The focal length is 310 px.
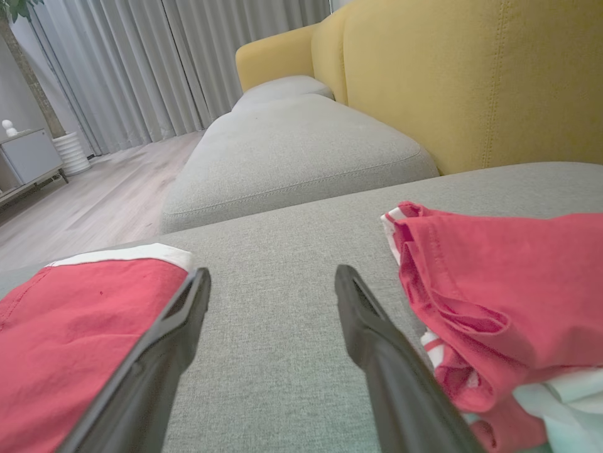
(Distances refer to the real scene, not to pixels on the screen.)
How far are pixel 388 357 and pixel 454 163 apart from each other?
0.601 meters

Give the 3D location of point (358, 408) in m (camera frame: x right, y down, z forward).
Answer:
(0.029, 0.092, 0.152)

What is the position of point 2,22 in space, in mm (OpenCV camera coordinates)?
(-2514, -1743, 2362)

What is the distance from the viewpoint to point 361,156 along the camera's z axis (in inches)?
23.75

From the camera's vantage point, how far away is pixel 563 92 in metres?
0.475

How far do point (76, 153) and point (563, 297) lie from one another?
3.637m

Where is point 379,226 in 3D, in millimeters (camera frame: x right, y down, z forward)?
(72, 1, 302)

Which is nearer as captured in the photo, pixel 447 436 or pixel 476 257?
pixel 447 436

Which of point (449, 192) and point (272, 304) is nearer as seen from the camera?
point (272, 304)

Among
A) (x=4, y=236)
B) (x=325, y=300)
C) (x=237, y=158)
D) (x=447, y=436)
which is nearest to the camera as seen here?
(x=447, y=436)

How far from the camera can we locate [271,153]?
0.667m

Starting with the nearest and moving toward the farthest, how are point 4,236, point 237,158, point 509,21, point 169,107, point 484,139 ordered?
point 509,21
point 484,139
point 237,158
point 4,236
point 169,107

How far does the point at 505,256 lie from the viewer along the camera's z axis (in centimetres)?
17.9

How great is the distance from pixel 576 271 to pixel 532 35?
0.427 meters

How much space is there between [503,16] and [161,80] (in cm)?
362.3

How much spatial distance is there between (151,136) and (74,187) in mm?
1340

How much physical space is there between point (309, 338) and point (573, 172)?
0.370 meters

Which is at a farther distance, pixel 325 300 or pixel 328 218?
pixel 328 218

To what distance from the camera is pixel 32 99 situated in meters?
2.764

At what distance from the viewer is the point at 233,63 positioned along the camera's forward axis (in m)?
3.341

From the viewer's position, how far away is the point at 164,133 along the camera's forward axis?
11.722 feet

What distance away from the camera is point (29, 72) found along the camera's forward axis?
8.433ft

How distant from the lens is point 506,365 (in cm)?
13.4
